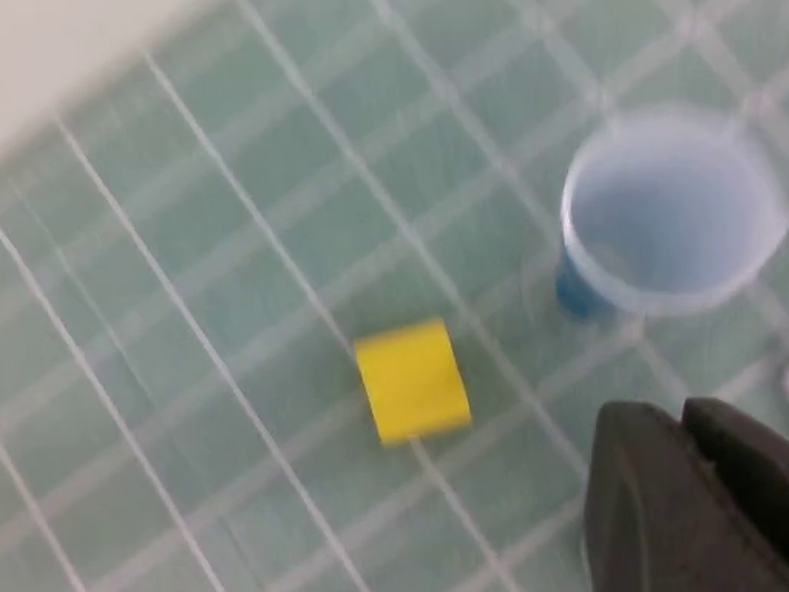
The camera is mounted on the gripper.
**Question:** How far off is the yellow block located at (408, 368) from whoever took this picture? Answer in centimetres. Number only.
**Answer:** 36

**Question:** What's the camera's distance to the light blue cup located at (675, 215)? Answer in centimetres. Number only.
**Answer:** 30

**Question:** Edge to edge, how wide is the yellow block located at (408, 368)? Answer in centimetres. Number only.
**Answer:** 3

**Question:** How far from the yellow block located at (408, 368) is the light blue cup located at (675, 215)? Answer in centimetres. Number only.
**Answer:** 11

